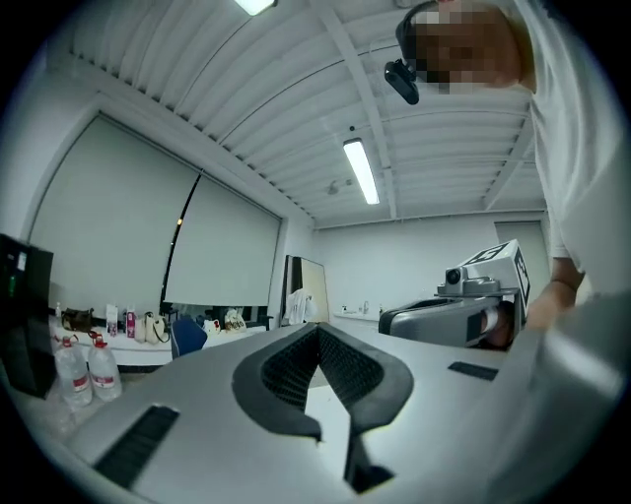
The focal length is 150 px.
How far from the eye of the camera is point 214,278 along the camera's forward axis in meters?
1.975

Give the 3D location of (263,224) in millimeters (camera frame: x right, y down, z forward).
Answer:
(-1062, -547, 2899)

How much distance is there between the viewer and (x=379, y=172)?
2.114 meters

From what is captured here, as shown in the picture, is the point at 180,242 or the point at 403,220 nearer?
the point at 180,242

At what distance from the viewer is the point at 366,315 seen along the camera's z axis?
276.5 centimetres

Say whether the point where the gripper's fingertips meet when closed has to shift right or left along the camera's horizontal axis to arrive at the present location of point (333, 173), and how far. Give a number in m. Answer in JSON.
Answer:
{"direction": "right", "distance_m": 0.281}

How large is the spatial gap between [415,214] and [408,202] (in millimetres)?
332

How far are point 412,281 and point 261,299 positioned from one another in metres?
3.012

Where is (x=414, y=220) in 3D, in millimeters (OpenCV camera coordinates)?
(2199, -714, 2946)

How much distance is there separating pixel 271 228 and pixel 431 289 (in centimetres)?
349.0

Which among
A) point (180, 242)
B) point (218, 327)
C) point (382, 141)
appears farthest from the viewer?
point (218, 327)

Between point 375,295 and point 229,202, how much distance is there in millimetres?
3327

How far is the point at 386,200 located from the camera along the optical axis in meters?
2.796

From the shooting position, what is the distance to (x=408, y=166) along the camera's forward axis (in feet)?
6.160

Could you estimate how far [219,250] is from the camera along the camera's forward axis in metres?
2.084

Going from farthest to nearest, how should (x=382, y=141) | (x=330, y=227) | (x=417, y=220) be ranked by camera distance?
(x=330, y=227) > (x=417, y=220) > (x=382, y=141)

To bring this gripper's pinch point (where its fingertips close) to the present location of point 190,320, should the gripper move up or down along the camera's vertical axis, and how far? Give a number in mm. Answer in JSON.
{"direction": "down", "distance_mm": 583}

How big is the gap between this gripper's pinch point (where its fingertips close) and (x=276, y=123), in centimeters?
218.1

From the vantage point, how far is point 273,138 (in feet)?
5.520

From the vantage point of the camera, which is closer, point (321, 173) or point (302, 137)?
point (302, 137)

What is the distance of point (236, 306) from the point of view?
7.624 ft

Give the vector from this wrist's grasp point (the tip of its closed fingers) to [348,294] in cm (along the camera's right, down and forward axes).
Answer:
(72.4, 92.5, 315.2)

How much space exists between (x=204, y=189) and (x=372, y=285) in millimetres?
3572

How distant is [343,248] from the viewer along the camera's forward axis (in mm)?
3630

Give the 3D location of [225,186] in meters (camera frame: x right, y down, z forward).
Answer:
(-1.515, -1.093, 2.146)

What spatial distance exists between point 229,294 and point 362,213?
3250 millimetres

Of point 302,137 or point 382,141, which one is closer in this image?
point 382,141
